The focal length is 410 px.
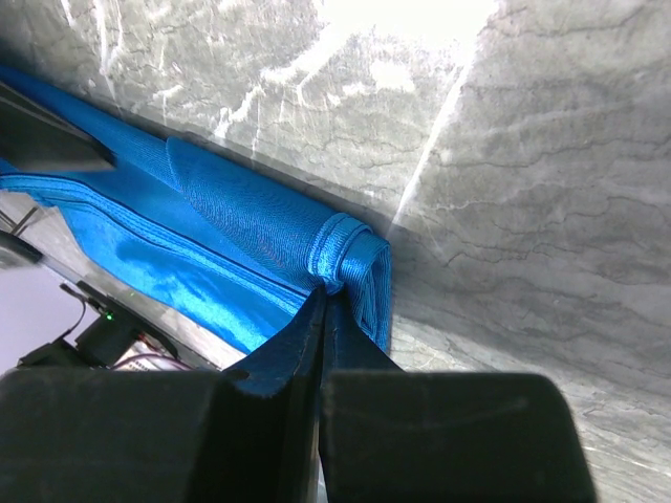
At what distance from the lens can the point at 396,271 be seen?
0.123 m

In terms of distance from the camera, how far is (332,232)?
10.9cm

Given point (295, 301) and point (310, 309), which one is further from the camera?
point (295, 301)

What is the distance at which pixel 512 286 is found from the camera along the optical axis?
0.100 m

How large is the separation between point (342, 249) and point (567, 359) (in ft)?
0.217

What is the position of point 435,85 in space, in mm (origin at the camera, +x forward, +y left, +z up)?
(73, -16, 29)

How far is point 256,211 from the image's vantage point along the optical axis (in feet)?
0.391

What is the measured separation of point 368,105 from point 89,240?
265mm

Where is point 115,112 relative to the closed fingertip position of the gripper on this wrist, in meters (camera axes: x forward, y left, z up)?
(0.001, 0.078, 0.069)

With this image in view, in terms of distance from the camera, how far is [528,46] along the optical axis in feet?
0.198

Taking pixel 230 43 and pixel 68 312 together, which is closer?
pixel 230 43

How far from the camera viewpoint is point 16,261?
138 millimetres

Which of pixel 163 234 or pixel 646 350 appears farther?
pixel 163 234

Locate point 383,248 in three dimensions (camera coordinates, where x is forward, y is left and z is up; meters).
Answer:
(0.107, -0.010, 0.000)

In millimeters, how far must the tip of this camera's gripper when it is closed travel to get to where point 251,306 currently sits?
76

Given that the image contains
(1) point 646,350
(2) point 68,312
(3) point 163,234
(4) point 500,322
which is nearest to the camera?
(1) point 646,350

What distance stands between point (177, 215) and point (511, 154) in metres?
0.141

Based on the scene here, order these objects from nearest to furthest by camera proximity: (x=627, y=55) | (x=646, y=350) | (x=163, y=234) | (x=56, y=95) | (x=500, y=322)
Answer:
(x=627, y=55), (x=646, y=350), (x=500, y=322), (x=56, y=95), (x=163, y=234)

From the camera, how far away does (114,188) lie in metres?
0.186

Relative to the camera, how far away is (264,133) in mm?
110

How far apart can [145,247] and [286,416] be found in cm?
21.8

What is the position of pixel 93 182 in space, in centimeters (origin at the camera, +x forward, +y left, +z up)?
(19.3, 11.8, 3.1)

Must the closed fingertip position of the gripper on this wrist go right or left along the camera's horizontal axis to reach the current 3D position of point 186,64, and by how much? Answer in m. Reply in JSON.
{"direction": "left", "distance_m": 0.036}

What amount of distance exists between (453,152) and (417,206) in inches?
0.77

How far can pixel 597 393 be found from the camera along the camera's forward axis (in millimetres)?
111

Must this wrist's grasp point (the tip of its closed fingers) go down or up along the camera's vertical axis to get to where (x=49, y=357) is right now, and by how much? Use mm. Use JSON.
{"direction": "down", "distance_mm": 120}

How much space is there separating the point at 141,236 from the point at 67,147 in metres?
0.072
